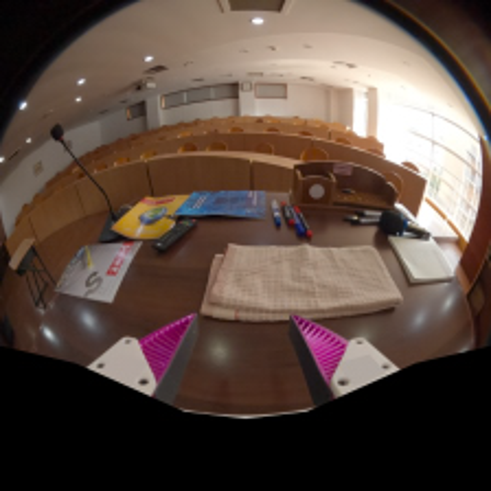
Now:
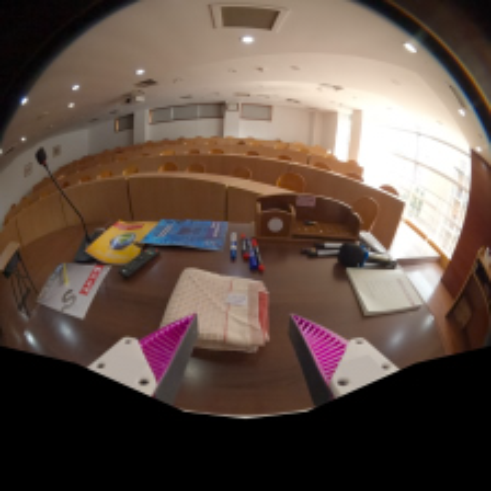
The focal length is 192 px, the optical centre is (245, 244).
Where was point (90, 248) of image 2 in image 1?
[117, 226]
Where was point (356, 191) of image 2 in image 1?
[381, 166]
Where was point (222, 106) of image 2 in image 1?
[236, 86]
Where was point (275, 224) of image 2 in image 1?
[316, 191]
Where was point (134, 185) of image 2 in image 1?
[154, 167]
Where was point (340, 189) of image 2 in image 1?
[364, 164]
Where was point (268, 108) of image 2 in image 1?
[283, 86]
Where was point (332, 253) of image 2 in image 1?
[373, 220]
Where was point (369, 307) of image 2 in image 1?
[415, 275]
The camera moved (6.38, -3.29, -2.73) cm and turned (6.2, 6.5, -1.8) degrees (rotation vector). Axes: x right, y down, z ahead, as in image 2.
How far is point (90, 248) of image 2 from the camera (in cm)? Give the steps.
In image 1: (117, 226)
Lens distortion: too large to triangulate
Depth ≈ 47.7 cm
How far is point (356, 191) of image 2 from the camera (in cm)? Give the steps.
In image 1: (381, 166)
Lens distortion: too large to triangulate
Depth ≈ 219.3 cm
